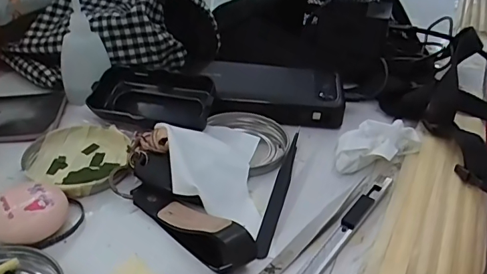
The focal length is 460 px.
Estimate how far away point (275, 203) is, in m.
0.34
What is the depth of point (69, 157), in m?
0.35
